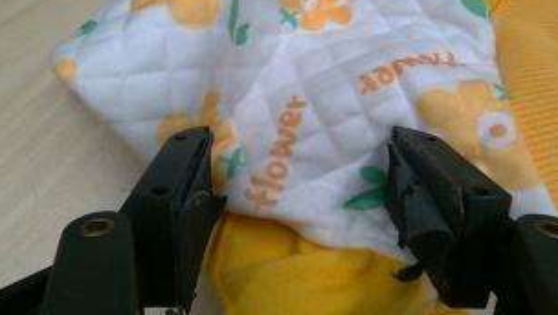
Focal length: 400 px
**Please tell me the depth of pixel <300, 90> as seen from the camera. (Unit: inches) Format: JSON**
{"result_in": 4.0}

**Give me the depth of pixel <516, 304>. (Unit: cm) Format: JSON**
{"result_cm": 6.4}

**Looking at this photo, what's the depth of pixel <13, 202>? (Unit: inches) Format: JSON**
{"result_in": 4.6}

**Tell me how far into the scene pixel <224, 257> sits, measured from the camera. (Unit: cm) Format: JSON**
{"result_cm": 9.4}

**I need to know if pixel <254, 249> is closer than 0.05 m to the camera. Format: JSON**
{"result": false}

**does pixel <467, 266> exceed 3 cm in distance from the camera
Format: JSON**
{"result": true}

